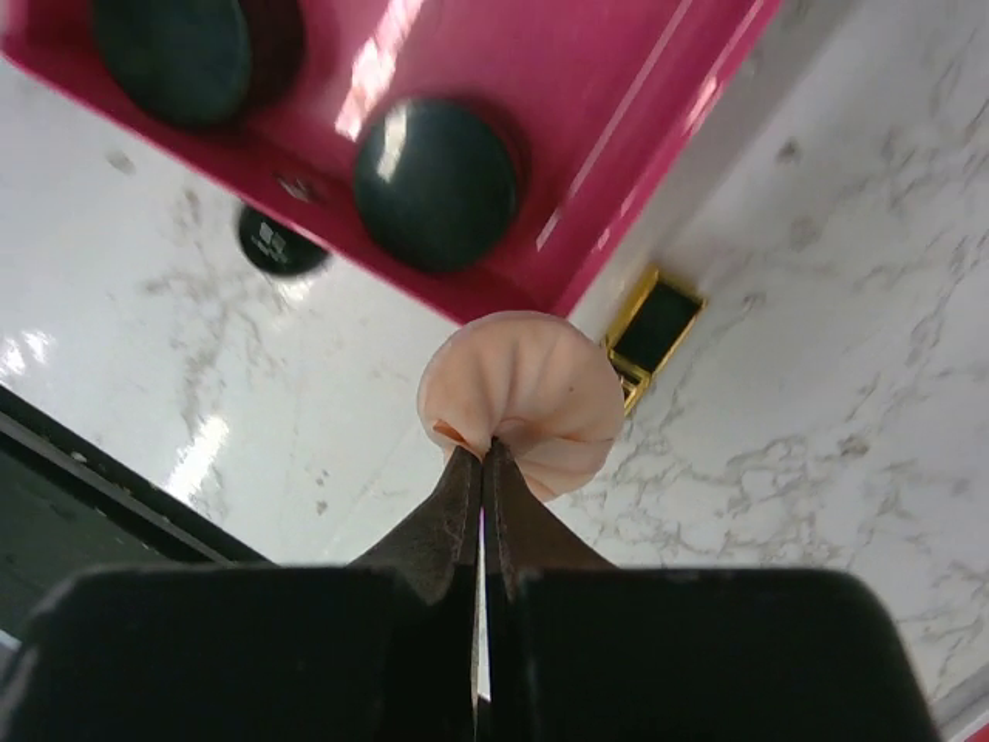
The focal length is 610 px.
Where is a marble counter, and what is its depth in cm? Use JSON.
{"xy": [835, 385], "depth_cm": 25.2}
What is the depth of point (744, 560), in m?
0.285
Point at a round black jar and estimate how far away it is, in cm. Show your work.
Location: (436, 183)
Edge pixels: (373, 124), (494, 245)
Size in the image = √((494 − 373)² + (245 − 124)²) = 171 px
True size ≈ 4.4 cm
Depth = focal length × true size ÷ size in the image = 610 × 4.4 ÷ 171 = 15.7 cm
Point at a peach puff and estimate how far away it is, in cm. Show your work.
Location: (523, 405)
Edge pixels: (438, 352), (614, 442)
Size in the image = √((614 − 438)² + (442 − 352)²) = 198 px
True size ≈ 4.9 cm
Depth = focal length × true size ÷ size in the image = 610 × 4.9 ÷ 198 = 15.1 cm
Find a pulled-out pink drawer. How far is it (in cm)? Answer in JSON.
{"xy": [618, 93], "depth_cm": 16.7}
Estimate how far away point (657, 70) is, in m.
0.161
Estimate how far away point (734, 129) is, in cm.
22.4
